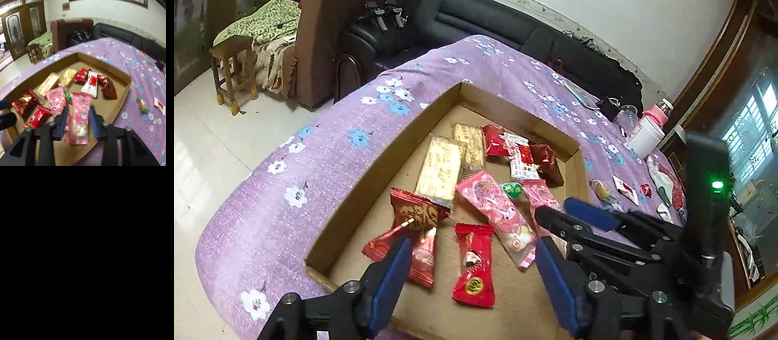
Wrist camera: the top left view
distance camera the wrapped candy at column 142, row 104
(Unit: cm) 15.8 cm.
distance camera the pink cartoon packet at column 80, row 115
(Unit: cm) 12.3 cm.
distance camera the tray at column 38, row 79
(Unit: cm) 19.8 cm.
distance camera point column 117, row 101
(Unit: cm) 17.7 cm.
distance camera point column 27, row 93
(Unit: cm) 15.6 cm.
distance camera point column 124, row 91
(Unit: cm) 18.5 cm.
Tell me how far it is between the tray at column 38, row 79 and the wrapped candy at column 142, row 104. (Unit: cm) 29.5 cm.
